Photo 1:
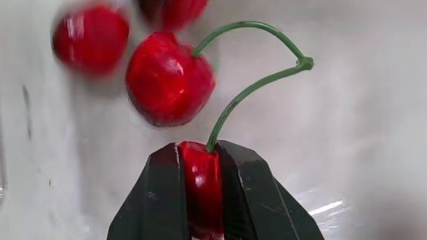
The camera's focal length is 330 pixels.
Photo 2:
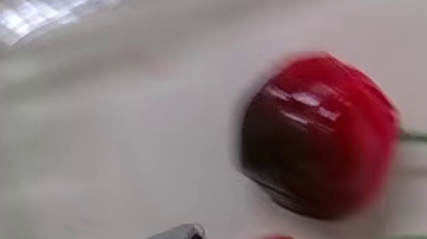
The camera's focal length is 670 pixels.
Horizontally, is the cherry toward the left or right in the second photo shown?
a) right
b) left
a
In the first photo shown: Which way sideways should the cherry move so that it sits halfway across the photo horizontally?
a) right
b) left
a
